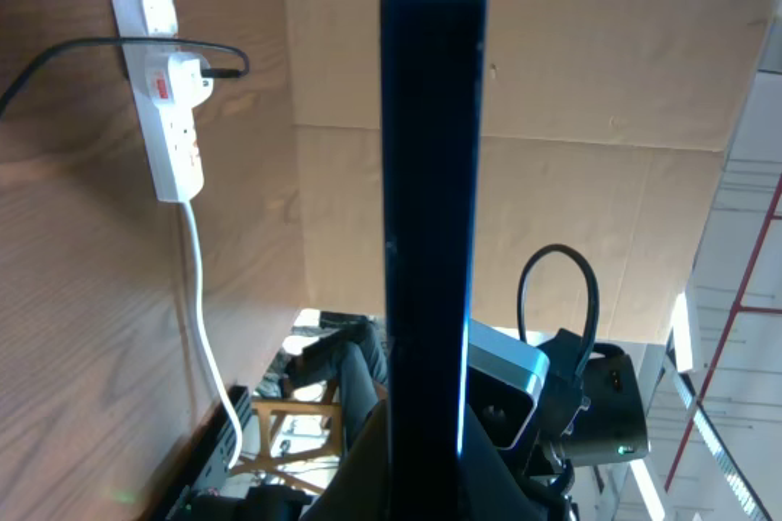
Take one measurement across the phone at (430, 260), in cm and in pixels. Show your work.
Physical size ≈ 1.1 cm
Edges: (385, 260), (471, 260)
Size in the image = 471 - 385 = 86 px
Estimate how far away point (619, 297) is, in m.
0.957
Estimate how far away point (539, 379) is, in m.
0.183
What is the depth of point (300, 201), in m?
0.964
